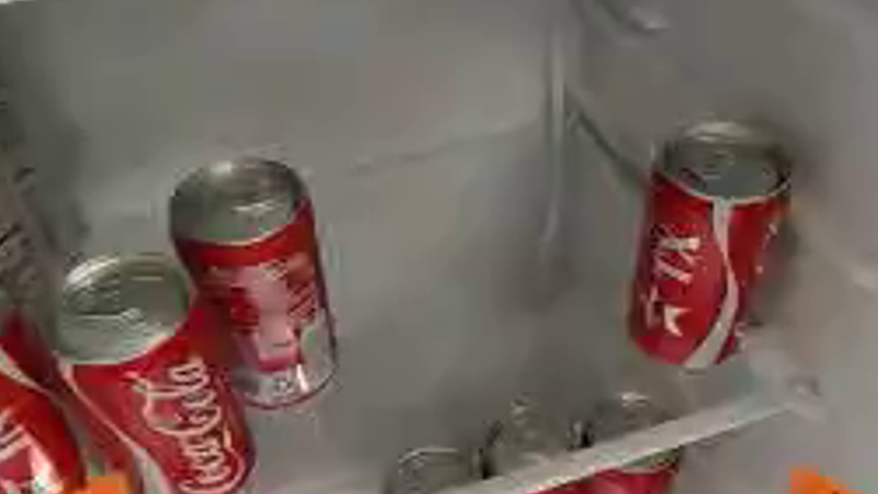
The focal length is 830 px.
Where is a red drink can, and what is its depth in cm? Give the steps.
Location: (134, 334)
Endpoints: (83, 405), (219, 360)
Span in the image = √((219 - 83)² + (405 - 360)²) = 143 px
Actual span ≈ 4.8 cm
Distance = focal length × actual span / span in the image = 830 × 4.8 / 143 = 27.9 cm
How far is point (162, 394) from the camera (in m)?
0.292
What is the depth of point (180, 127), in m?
0.478
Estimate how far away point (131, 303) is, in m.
0.293
